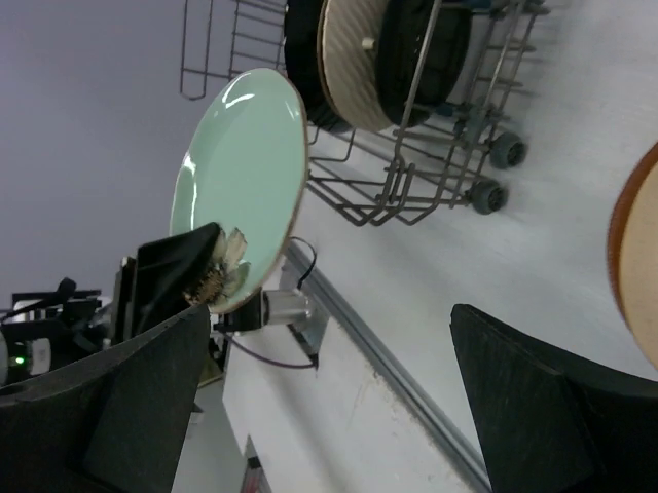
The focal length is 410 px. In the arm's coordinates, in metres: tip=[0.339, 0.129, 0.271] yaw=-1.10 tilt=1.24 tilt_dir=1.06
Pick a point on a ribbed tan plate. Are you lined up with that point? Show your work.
Ribbed tan plate: at (353, 21)
Where the gripper would land if lowered vertically: (625, 291)
Error right in the image ≈ -0.137 m
Error up in the image ≈ 0.225 m
Image right, in the arm's axes = (cos(yaw), sin(yaw)) = (cos(-1.10), sin(-1.10)) = (0.454, -0.891)
Image up, in the arm's axes = (-sin(yaw), cos(yaw)) = (0.891, 0.454)
Move = error right × image right + error up × image up = -0.137 × (0.454, -0.891) + 0.225 × (0.891, 0.454) = (0.138, 0.224) m
New position = tip + move = (0.339, 0.129) + (0.138, 0.224) = (0.477, 0.353) m
Length of the move = √(0.138² + 0.224²) = 0.263 m
Lined up (within 0.02 m)? 0.263 ≥ 0.02, so no
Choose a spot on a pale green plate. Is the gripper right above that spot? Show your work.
Pale green plate: at (243, 174)
Where the gripper would land if lowered vertically: (625, 291)
Error right in the image ≈ -0.197 m
Error up in the image ≈ 0.099 m
Image right, in the arm's axes = (cos(yaw), sin(yaw)) = (cos(-1.10), sin(-1.10)) = (0.454, -0.891)
Image up, in the arm's axes = (-sin(yaw), cos(yaw)) = (0.891, 0.454)
Move = error right × image right + error up × image up = -0.197 × (0.454, -0.891) + 0.099 × (0.891, 0.454) = (-0.001, 0.220) m
New position = tip + move = (0.339, 0.129) + (-0.001, 0.220) = (0.338, 0.349) m
Length of the move = √((-0.001)² + 0.220²) = 0.220 m
Lined up (within 0.02 m)? 0.220 ≥ 0.02, so no
